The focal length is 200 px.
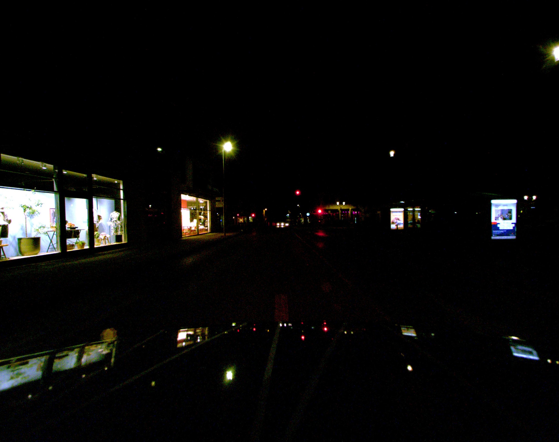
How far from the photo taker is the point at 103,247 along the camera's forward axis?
927 cm

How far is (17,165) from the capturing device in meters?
6.35

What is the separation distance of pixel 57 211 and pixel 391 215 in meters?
21.0

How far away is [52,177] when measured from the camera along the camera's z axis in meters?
8.72

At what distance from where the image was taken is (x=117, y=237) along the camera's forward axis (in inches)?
392

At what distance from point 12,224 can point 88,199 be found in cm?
219

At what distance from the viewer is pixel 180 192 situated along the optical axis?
15.3m

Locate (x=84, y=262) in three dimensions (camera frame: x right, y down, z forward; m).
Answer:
(-7.34, 1.48, 7.34)

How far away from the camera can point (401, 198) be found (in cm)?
3604

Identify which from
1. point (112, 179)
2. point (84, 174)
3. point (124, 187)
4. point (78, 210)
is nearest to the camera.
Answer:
point (84, 174)

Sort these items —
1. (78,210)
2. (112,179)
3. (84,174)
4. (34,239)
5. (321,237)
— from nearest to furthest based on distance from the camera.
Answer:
(34,239), (84,174), (78,210), (112,179), (321,237)

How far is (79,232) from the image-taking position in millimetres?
8746

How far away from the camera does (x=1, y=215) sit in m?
6.14

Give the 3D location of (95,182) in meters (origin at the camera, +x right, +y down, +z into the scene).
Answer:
(-9.68, -2.11, 10.27)

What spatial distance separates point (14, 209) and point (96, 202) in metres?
2.88

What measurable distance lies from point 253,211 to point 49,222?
149 feet

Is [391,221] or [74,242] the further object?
[391,221]

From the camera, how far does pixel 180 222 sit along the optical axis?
50.4 feet

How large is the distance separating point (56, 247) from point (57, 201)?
2037 mm

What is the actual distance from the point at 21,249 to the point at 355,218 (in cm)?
3550

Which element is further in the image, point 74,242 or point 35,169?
point 74,242

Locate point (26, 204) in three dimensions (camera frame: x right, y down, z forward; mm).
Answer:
(-8573, -632, 6632)
